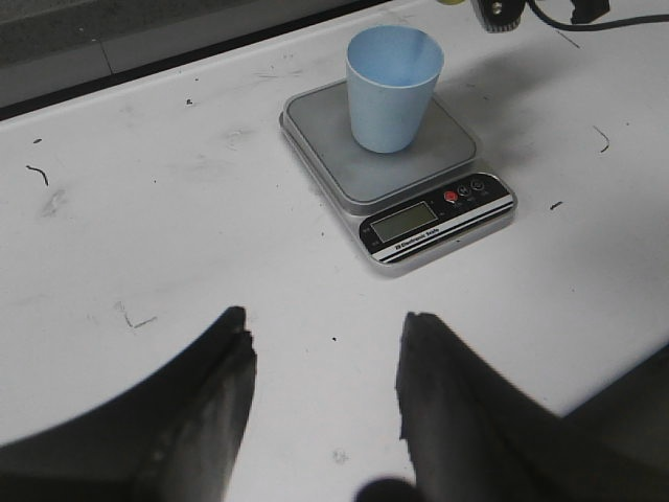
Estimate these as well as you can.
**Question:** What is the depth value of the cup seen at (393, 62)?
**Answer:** 17.1 in

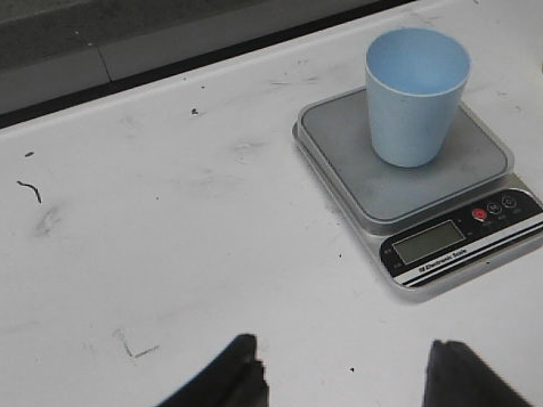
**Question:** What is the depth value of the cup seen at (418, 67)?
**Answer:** 17.0 in

